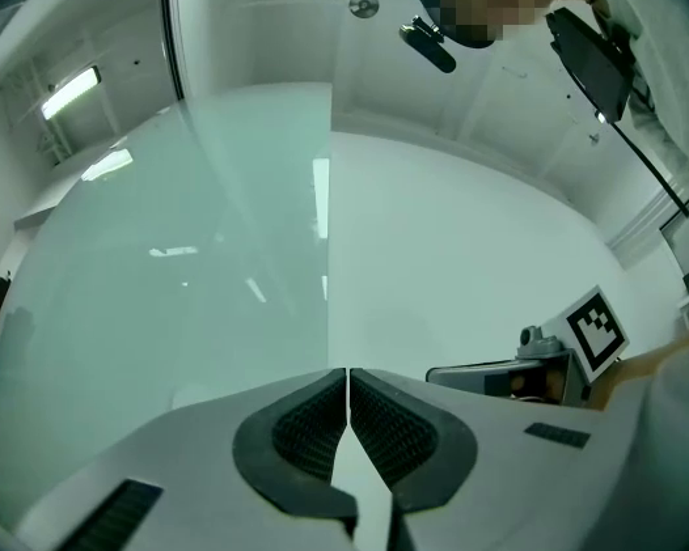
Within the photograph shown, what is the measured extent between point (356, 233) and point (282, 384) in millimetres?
669

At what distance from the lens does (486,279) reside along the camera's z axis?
0.699 metres

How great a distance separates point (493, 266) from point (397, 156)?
2.913 ft

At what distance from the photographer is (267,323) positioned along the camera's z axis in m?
0.507

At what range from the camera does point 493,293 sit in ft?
2.185

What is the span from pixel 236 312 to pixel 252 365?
155mm

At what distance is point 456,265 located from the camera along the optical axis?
0.713 m

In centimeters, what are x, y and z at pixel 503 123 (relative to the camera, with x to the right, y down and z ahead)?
(229.2, -219.5, 194.0)

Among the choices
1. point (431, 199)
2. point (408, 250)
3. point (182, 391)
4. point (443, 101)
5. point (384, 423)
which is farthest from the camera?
point (443, 101)

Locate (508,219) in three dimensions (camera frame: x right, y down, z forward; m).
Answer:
(1.022, -0.350, 0.993)

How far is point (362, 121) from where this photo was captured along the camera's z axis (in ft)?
6.689

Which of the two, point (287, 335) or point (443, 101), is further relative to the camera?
point (443, 101)

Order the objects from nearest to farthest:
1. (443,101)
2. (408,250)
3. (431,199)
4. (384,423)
1. (384,423)
2. (408,250)
3. (431,199)
4. (443,101)

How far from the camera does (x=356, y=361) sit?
488 millimetres

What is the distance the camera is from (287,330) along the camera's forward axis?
507 mm

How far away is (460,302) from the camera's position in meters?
0.625

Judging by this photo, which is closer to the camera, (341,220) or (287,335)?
(287,335)

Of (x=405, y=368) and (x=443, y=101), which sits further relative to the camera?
(x=443, y=101)

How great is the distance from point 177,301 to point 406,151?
1525mm

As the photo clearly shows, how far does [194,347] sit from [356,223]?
676 millimetres

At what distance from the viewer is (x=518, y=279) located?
73.0cm

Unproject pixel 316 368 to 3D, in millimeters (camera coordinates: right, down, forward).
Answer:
(-71, 233, 466)

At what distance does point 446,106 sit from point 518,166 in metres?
1.645
